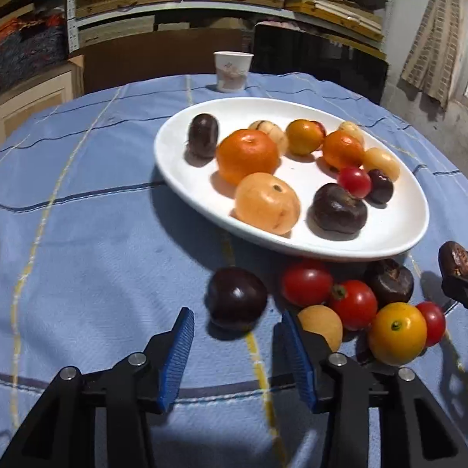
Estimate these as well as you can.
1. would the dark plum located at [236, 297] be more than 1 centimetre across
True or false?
true
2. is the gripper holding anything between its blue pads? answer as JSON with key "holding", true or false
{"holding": false}
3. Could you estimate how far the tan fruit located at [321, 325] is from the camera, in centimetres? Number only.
10.1
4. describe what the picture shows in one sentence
A black gripper with blue finger pads is over a blue cloth with small round fruits or vegetables in red, orange, yellow and dark purple, some on a white plate and some on the cloth, with a cup behind.
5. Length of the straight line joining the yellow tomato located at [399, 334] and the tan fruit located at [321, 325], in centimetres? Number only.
4.5
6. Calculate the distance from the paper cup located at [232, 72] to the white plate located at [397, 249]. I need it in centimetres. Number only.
41.3
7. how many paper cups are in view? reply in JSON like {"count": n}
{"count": 1}
